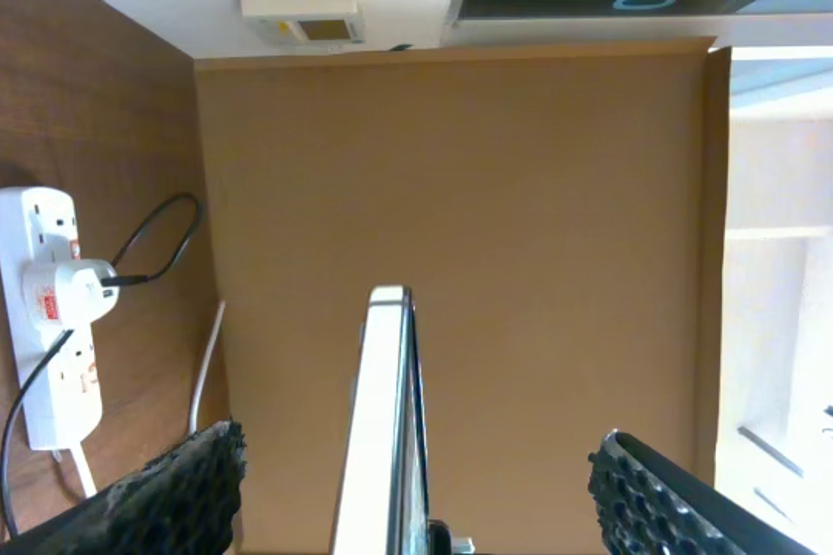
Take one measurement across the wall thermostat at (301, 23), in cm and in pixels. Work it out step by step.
Actual size ≈ 12.4 cm
Edge pixels: (250, 23), (361, 23)
Size in pixels = 361 - 250 = 111 px
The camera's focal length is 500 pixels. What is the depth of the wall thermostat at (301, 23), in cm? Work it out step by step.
Distance from the camera = focal length * actual size / size in pixels = 500 * 12.4 / 111 = 55.9 cm
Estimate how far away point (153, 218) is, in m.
0.602
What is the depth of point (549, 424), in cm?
81.9
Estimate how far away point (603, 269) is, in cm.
78.4
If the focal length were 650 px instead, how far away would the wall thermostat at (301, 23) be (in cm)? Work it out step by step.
Distance from the camera = focal length * actual size / size in pixels = 650 * 12.4 / 111 = 72.6 cm
